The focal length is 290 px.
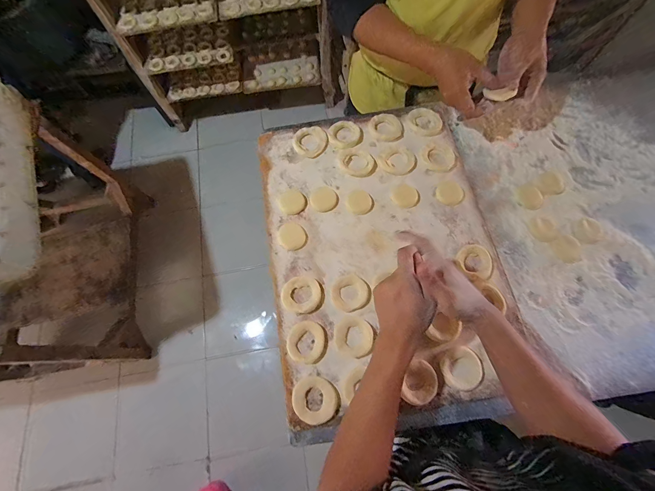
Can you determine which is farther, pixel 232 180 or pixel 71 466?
pixel 232 180

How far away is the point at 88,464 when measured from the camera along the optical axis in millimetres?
1277

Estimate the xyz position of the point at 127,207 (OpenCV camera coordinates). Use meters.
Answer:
(-0.980, -0.187, 1.440)

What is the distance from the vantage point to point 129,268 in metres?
1.385

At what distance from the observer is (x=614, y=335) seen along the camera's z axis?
0.510m

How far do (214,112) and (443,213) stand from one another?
1811 millimetres

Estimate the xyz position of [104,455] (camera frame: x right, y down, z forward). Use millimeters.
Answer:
(-973, 921, 1285)

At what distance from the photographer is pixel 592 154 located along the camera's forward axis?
0.627 m

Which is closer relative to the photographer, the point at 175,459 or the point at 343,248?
the point at 343,248

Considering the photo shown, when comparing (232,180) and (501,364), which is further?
(232,180)

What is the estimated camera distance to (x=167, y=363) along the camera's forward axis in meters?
1.442

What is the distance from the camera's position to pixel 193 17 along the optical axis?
122.8 cm

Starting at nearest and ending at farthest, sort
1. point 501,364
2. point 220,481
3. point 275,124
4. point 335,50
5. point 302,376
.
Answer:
point 501,364
point 302,376
point 220,481
point 335,50
point 275,124

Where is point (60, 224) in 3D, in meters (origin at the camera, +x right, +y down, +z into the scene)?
(-1.443, -0.112, 1.589)

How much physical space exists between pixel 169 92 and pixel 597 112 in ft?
6.025

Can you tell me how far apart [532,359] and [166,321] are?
4.927 ft

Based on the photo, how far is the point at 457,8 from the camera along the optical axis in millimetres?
566

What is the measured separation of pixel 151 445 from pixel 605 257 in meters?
1.775

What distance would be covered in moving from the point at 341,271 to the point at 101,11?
150.8cm

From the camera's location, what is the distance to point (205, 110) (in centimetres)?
187.1

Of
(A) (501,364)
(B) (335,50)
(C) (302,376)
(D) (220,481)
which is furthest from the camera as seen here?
(B) (335,50)

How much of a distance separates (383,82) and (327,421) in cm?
76.5

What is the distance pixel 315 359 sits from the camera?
500 mm
